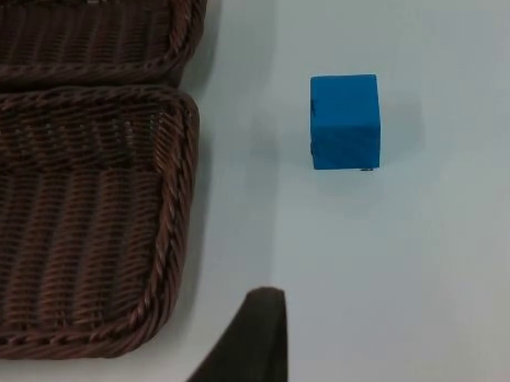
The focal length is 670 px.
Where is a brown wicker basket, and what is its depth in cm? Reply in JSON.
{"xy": [81, 173], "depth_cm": 48.6}
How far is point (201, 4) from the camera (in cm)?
52.3
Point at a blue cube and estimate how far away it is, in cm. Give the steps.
Position in the image: (344, 111)
Endpoints: (345, 76), (345, 168)
Span in pixels = 168 - 76 = 92 px
True span ≈ 6.6 cm
Distance = focal length × true span / span in pixels = 670 × 6.6 / 92 = 48.1 cm
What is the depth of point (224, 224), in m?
0.462
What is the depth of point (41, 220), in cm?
46.1
